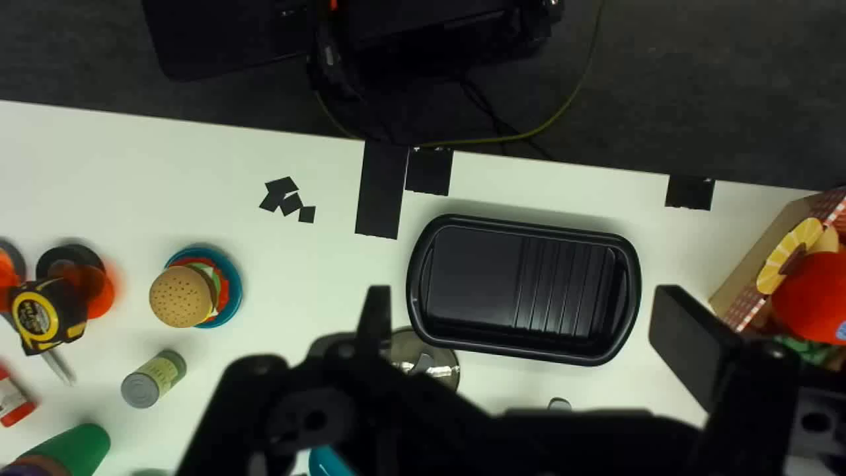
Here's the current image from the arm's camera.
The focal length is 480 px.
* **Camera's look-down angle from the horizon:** 79 deg
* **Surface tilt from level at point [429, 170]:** 2 deg
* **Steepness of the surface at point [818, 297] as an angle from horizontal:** 64 deg
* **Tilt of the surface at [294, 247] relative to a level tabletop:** 0 deg
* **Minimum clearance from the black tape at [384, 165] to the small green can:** 26.8 centimetres
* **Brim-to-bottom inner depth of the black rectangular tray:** 2.5 centimetres
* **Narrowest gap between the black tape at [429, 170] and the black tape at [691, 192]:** 23.9 centimetres
